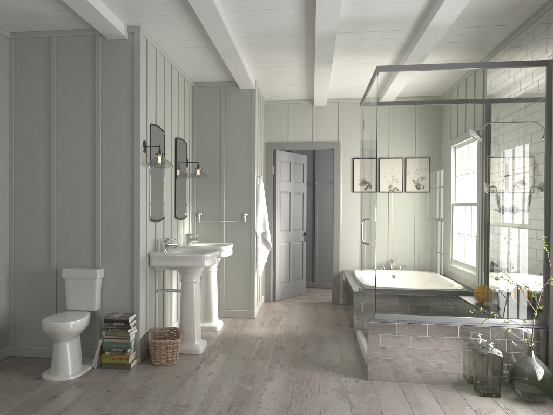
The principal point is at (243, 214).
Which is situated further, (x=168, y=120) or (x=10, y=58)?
(x=168, y=120)

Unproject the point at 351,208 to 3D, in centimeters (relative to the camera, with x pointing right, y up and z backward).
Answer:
(146, 8, -644)

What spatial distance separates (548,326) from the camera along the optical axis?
11.2 feet

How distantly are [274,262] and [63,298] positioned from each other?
3246 millimetres

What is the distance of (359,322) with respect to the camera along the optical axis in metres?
4.76

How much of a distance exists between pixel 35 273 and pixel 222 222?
7.28ft

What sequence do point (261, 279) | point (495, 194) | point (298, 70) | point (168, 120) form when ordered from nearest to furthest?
point (495, 194) → point (168, 120) → point (298, 70) → point (261, 279)

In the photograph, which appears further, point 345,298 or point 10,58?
point 345,298

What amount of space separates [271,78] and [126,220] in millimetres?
2573

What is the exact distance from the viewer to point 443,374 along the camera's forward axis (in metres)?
3.50

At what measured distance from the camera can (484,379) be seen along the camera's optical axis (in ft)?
10.8

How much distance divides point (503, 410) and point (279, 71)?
374cm

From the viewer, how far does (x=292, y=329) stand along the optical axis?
511 centimetres

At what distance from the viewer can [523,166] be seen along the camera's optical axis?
3445mm

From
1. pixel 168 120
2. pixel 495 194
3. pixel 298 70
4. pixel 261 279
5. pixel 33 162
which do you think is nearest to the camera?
pixel 495 194

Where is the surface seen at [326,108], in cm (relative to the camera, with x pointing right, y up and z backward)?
(113, 145, -647)

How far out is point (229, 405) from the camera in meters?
3.12

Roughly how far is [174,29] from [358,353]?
323 cm

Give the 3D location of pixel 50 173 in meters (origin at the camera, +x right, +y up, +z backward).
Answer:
(-1.64, 0.35, -4.06)

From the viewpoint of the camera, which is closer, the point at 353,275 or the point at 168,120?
the point at 168,120

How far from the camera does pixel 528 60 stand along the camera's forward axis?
3741 millimetres

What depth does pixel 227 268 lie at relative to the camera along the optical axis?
5.65m

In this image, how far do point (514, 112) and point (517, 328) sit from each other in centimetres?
155
